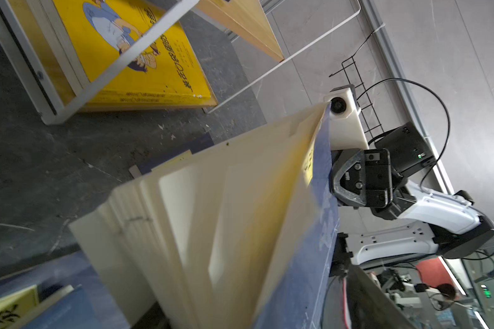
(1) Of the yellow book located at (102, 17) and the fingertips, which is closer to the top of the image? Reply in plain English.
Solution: The yellow book located at (102, 17) is closer to the top edge than the fingertips.
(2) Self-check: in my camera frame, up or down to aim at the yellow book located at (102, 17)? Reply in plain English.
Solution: Camera frame says up.
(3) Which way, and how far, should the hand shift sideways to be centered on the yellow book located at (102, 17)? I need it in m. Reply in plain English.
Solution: It's 0.198 meters to the left.
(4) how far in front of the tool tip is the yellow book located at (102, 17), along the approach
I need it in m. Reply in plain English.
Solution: 0.234 meters ahead.
